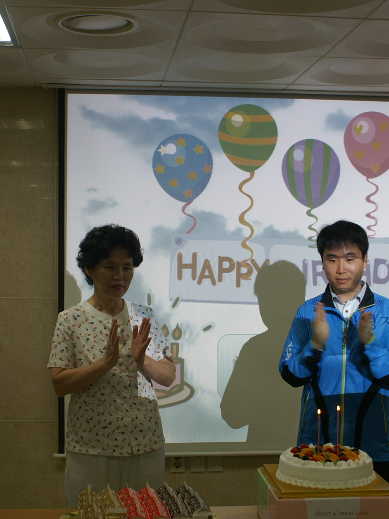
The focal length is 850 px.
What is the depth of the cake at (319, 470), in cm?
236.0
